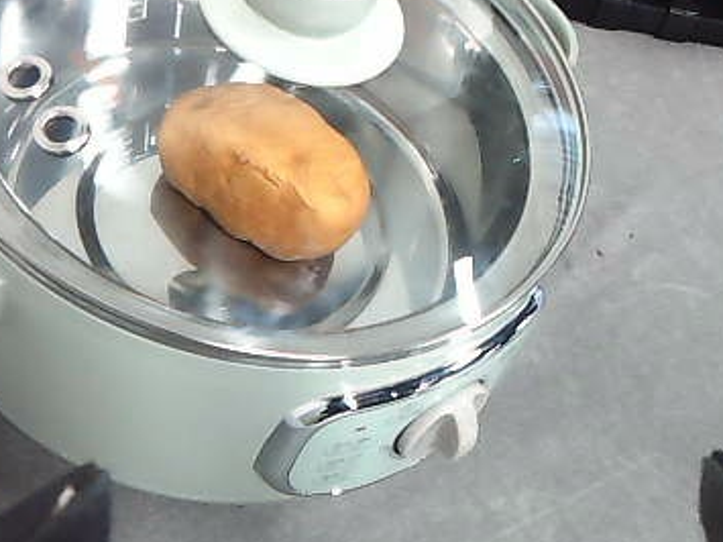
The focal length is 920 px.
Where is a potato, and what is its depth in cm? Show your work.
Pixel: (245, 149)
Opposite edges: (182, 95), (349, 237)
Size in the image = √((349 − 182)² + (237 − 95)²) = 219 px
True size ≈ 9.1 cm
Depth = focal length × true size ÷ size in the image = 920 × 9.1 ÷ 219 = 38.2 cm
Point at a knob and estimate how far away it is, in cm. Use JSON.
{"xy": [445, 432], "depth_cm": 32.7}
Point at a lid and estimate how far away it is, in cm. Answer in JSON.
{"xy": [56, 27], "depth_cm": 37.0}
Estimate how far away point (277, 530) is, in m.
0.39
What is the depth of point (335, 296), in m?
0.42
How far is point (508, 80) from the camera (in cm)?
40.1
